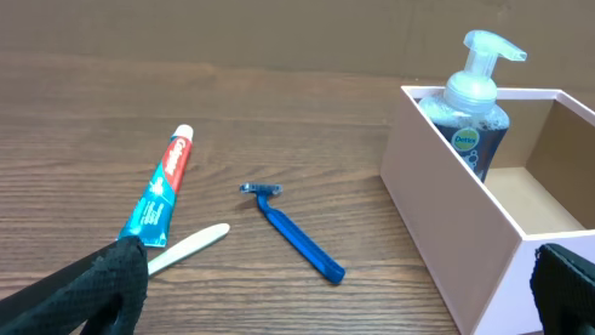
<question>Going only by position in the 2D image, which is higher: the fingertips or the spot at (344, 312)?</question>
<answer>the fingertips</answer>
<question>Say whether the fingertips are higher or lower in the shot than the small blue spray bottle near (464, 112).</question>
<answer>lower</answer>
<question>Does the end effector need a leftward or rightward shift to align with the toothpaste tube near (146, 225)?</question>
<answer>left</answer>
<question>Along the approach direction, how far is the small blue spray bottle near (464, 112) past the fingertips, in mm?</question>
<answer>224</answer>
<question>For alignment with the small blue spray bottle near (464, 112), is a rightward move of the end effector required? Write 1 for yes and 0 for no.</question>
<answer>1</answer>
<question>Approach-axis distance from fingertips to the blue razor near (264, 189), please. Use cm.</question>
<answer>21.7</answer>
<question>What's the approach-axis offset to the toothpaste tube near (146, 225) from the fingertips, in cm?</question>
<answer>15.8</answer>
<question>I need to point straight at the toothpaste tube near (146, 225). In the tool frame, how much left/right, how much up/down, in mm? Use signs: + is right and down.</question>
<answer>(-148, 130)</answer>
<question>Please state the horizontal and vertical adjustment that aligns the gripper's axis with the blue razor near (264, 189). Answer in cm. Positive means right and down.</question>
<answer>(-7.0, 14.0)</answer>
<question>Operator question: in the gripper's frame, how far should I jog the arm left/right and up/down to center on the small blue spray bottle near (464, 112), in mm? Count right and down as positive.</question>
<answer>(100, 67)</answer>
